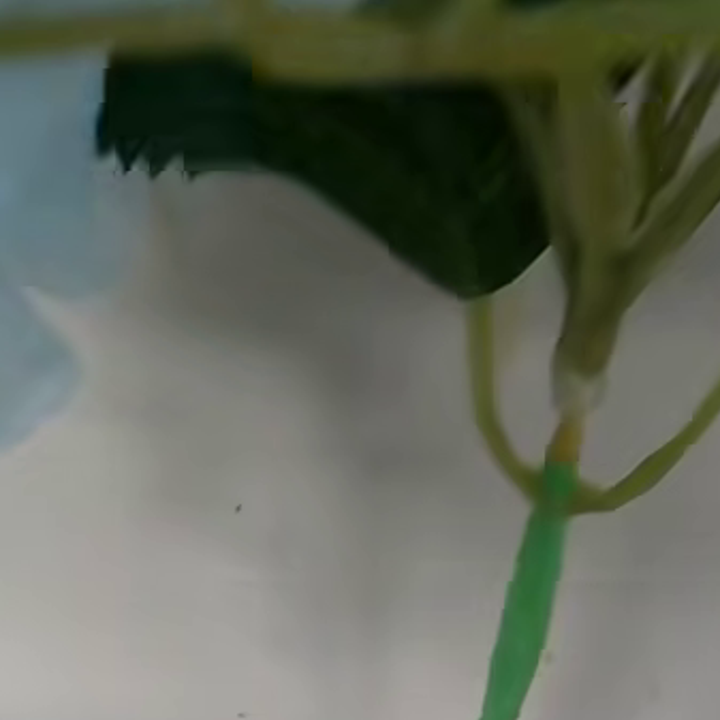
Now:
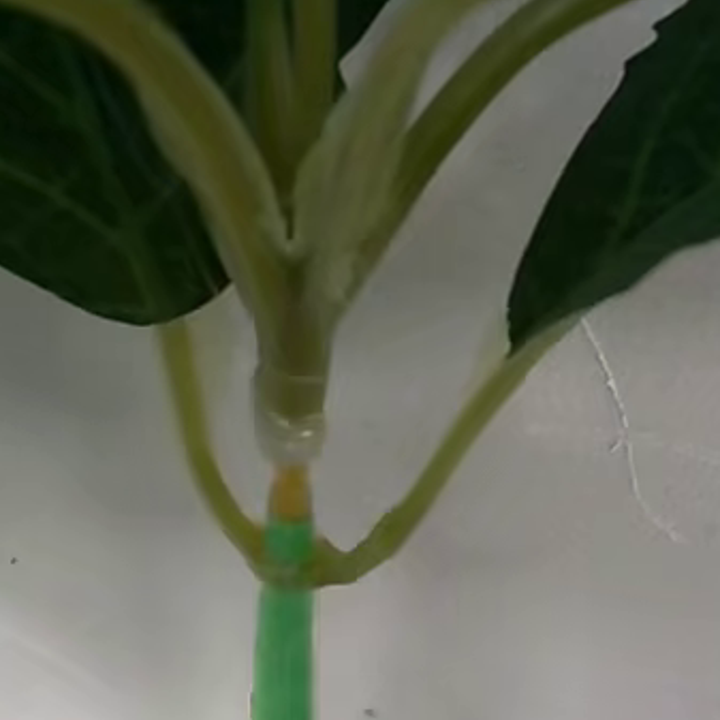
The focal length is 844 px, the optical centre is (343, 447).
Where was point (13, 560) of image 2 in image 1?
[239, 509]
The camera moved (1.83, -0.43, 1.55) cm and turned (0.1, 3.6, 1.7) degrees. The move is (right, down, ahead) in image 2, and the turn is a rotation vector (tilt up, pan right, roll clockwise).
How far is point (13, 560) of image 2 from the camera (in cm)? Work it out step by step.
Same point in image 1: (239, 509)
Lens distortion: small
With the camera's turn undone = (239, 509) rotated by (-0.1, -3.6, -1.7) degrees = (187, 515)
Parallax in x = 187 - 13 = 174 px
Pixels from centre = 187 - 343 = -156 px
Depth = (focal length · move right - pixels from centre · move ahead) / parallax = (844 · 1.83 - (-156) · 1.55) / 174 = (1544.52 - (-241.8)) / 174 = 1786.32 / 174 = 10.3 cm
